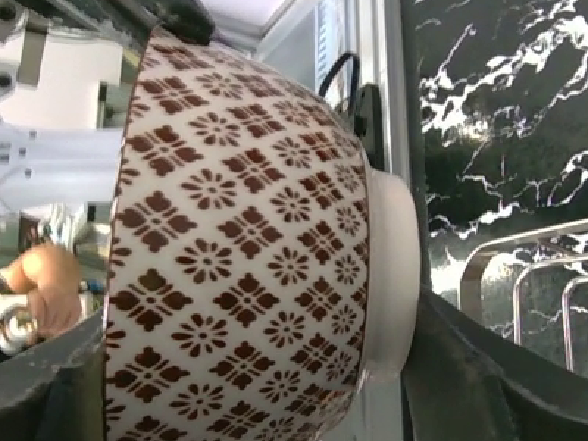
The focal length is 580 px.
The surface at <113, 259> is at a depth of 9.1 centimeters.
The camera sees the surface at <85, 65> at a depth of 236.7 centimeters.
The depth at the surface at <553, 421> is 6.3 centimeters.
The distance from the camera to the surface at <515, 321> is 38.1 centimeters.
When the surface at <478, 349> and the surface at <50, 232> are compared by distance to the camera, the closer is the surface at <478, 349>.
The camera sees the surface at <259, 435> at a depth of 10.9 centimeters.
